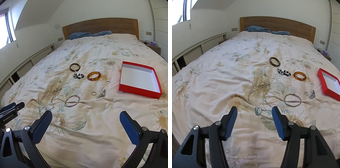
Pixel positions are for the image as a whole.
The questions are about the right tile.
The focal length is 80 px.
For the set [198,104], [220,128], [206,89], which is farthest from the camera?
[206,89]

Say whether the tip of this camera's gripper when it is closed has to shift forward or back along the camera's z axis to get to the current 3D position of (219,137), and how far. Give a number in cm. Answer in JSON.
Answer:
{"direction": "back", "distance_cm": 7.5}

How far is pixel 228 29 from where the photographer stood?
1.72 metres

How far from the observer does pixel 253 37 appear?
1.20 m

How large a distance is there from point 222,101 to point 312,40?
86.97 inches

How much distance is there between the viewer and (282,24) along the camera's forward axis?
1362 mm

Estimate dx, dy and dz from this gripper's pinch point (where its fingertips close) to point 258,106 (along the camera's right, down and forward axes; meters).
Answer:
(0.009, 0.037, 0.134)

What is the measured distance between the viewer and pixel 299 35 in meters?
1.42

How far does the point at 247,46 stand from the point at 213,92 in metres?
0.61

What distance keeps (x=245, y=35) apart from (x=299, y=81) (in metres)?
1.32

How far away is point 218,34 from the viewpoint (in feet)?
5.01

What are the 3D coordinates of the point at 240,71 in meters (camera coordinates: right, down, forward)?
(-0.077, -0.062, 0.384)

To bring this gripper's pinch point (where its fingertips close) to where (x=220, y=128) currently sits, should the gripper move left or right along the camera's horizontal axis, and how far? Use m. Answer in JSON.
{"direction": "left", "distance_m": 0.034}

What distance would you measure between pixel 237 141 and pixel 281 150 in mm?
113

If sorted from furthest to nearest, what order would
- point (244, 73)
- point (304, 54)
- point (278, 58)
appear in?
point (304, 54)
point (278, 58)
point (244, 73)

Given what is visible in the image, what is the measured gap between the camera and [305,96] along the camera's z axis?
0.981ft

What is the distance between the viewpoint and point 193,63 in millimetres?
550

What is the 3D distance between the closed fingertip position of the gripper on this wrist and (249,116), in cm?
8.5

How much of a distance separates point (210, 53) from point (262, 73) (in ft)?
2.08

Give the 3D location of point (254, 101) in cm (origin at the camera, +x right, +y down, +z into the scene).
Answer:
(-0.4, 6.2, 27.5)

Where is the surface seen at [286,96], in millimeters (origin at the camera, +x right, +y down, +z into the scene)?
(123, 48, 298)

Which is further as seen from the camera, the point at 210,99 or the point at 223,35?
the point at 223,35

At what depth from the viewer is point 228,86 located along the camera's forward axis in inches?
12.54

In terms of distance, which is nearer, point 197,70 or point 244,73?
point 244,73

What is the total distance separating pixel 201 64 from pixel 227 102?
47.2 centimetres

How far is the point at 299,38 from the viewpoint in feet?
3.97

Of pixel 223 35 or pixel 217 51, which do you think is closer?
pixel 217 51
